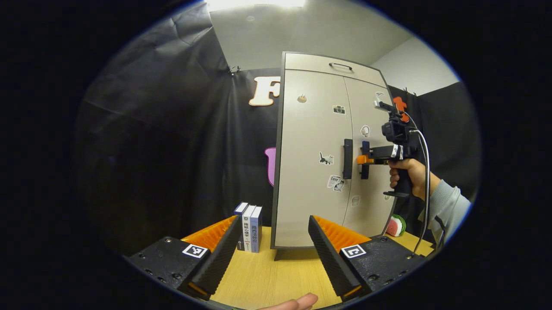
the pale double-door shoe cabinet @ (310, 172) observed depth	43.4 centimetres
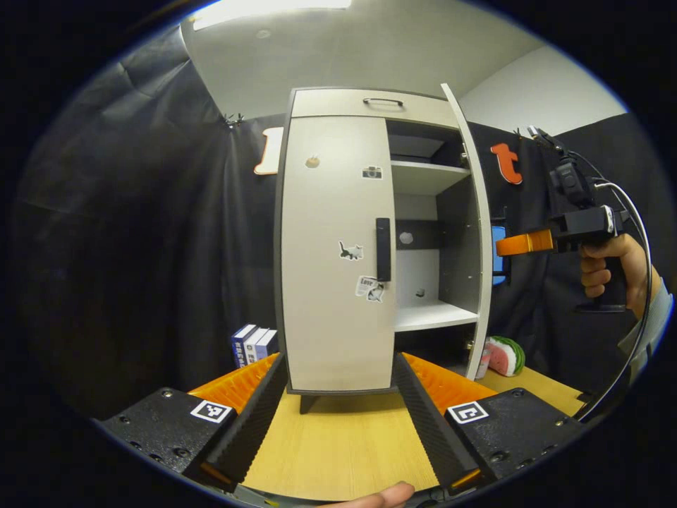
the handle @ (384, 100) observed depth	49.2 centimetres
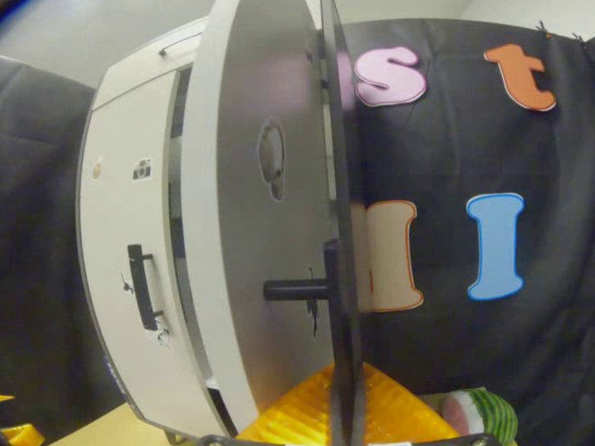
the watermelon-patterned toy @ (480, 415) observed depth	39.7 centimetres
